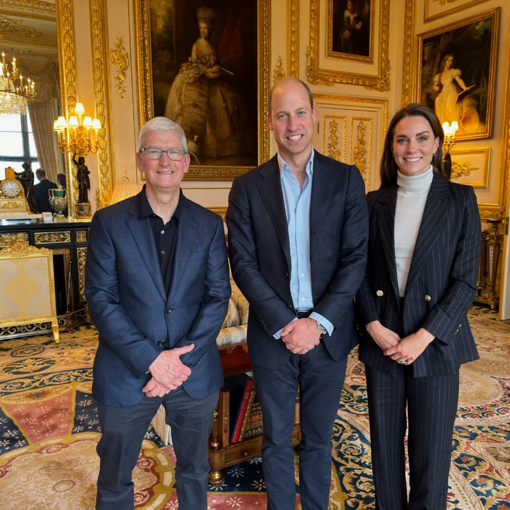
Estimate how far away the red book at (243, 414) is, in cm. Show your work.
Edge pixels: (251, 378), (232, 443)
True span: about 34.7 cm
Span in pixels = sqrt((251 - 232)^2 + (443 - 378)^2) = 68 px
Focal length: about 450 px
Depth = focal length * true span / span in pixels = 450 * 34.7 / 68 = 229.6 cm
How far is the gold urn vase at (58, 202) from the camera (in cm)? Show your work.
Edge pixels: (56, 188), (61, 219)
True span: about 34.2 cm
Span in pixels = sqrt((61 - 56)^2 + (219 - 188)^2) = 31 px
Depth = focal length * true span / span in pixels = 450 * 34.2 / 31 = 496.5 cm
